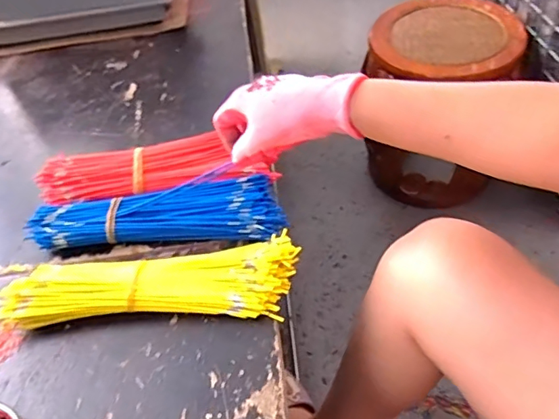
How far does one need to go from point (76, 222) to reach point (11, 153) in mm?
199

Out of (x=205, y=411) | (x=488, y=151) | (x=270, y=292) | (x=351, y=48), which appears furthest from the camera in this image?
(x=351, y=48)

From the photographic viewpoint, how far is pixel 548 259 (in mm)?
1058

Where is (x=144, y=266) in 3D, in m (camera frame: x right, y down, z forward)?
(-0.124, 0.053, 0.471)

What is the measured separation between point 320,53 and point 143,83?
1110 mm

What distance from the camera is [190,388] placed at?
16.19 inches

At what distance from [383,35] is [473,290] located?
2.510 ft

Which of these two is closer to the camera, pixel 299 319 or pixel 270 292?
pixel 270 292

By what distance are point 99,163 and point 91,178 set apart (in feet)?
0.068

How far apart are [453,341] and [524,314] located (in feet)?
0.210

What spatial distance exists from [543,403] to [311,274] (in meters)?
0.747

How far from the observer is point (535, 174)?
34.7 cm

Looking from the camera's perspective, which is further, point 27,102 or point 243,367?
point 27,102

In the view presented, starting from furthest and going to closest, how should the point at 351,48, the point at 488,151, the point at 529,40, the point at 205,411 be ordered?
the point at 351,48 → the point at 529,40 → the point at 205,411 → the point at 488,151

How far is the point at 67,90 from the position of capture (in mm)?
719

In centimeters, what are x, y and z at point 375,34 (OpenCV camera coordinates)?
(20.3, -37.0, 105.0)

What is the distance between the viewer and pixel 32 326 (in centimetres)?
45.5

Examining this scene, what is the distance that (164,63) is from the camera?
73.2 cm

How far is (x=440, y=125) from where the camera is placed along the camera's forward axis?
14.14 inches

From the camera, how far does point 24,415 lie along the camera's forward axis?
41.9 cm

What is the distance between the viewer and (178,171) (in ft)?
1.796

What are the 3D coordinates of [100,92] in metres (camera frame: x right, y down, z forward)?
(-0.245, -0.160, 0.706)

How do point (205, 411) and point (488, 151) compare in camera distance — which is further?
point (205, 411)
